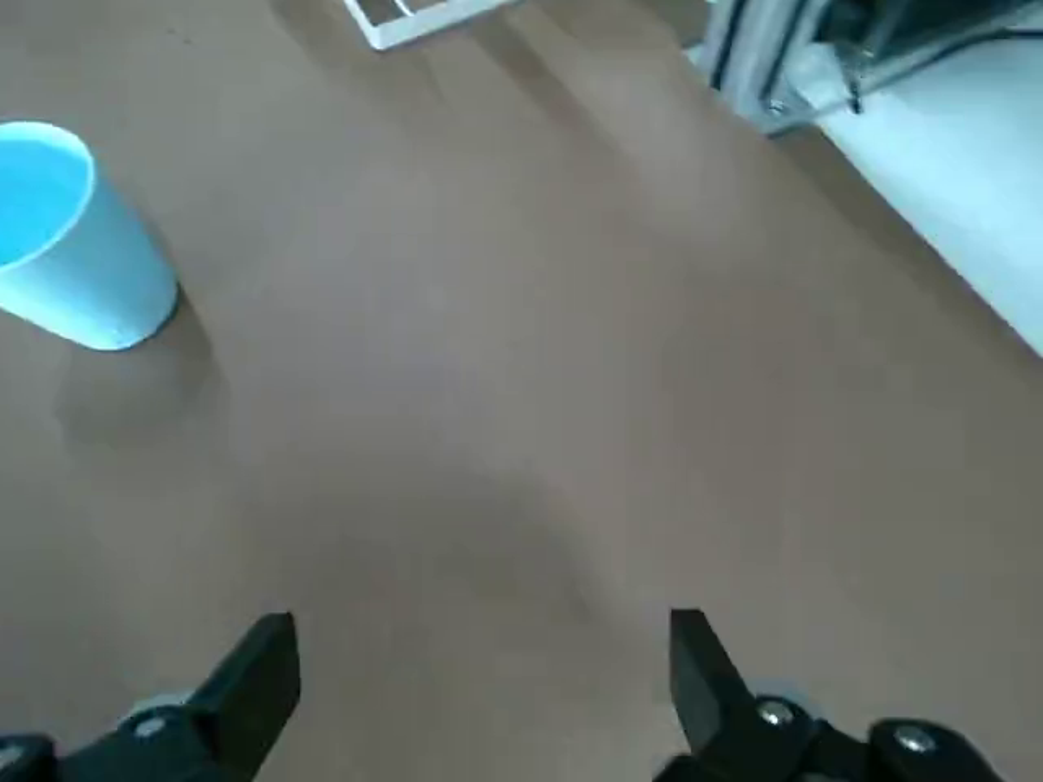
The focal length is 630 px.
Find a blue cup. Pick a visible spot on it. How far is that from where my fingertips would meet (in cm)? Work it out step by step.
Where the fingertips would meet: at (489, 614), depth ≈ 15.6 cm
Blue cup: at (85, 276), depth ≈ 27.1 cm
Forward = object depth − fingertip depth = 27.1 − 15.6 = 11.5 cm
Right of the fingertips ≈ -18.1 cm
Down from the fingertips ≈ -10.6 cm
Total distance = √(forward² + right² + down²) = √(11.5² + (-18.1)² + (-10.6)²) = 23.9 cm
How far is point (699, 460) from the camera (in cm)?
28.6
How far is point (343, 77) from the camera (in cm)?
37.7
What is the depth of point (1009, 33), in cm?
37.8
